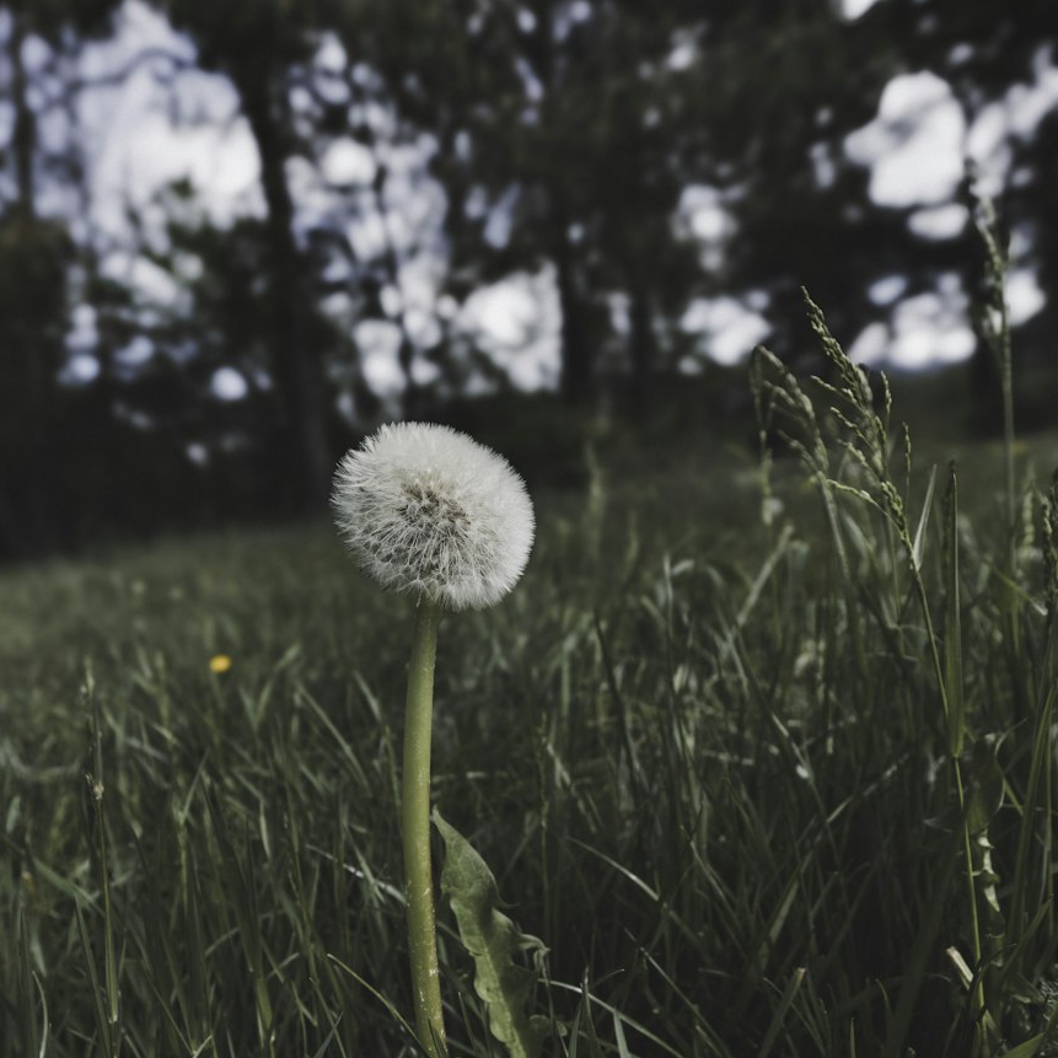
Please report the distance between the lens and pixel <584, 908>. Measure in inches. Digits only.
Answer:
13.7
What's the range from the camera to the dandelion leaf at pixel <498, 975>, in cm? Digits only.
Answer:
27.7
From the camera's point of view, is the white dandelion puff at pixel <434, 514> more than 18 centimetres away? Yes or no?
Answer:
Yes.
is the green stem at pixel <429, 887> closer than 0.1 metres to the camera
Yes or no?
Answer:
No.
